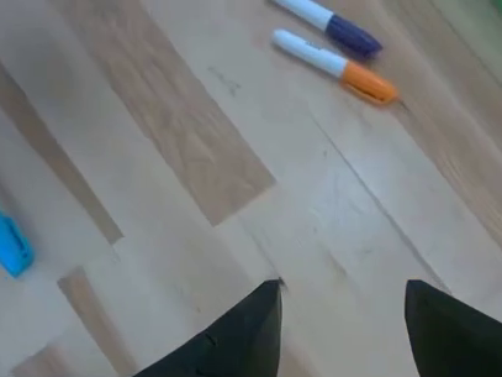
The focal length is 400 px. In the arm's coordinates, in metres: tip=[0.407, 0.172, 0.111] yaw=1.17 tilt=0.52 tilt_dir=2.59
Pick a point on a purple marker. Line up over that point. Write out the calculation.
Purple marker: at (337, 26)
Going straight down, the gripper lands at: (304, 290)
Gap right in the image ≈ 0.020 m
Gap up in the image ≈ 0.166 m
Image right, in the arm's axes = (cos(yaw), sin(yaw)) = (cos(1.17), sin(1.17)) = (0.390, 0.921)
Image up, in the arm's axes = (-sin(yaw), cos(yaw)) = (-0.921, 0.390)
Move = gap right × image right + gap up × image up = 0.020 × (0.390, 0.921) + 0.166 × (-0.921, 0.390) = (-0.145, 0.083) m
Goal = tip + move = (0.407, 0.172) + (-0.145, 0.083) = (0.262, 0.255) m
Distance to move = √((-0.145)² + 0.083²) = 0.167 m
Lined up already (within 0.02 m)? 0.167 ≥ 0.02, so no
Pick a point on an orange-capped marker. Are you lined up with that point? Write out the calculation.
Orange-capped marker: at (373, 88)
Going straight down, the gripper lands at: (304, 290)
Gap right in the image ≈ 0.042 m
Gap up in the image ≈ 0.124 m
Image right, in the arm's axes = (cos(yaw), sin(yaw)) = (cos(1.17), sin(1.17)) = (0.390, 0.921)
Image up, in the arm's axes = (-sin(yaw), cos(yaw)) = (-0.921, 0.390)
Move = gap right × image right + gap up × image up = 0.042 × (0.390, 0.921) + 0.124 × (-0.921, 0.390) = (-0.098, 0.087) m
Goal = tip + move = (0.407, 0.172) + (-0.098, 0.087) = (0.309, 0.259) m
Distance to move = √((-0.098)² + 0.087²) = 0.131 m
Lined up (within 0.02 m)? 0.131 ≥ 0.02, so no
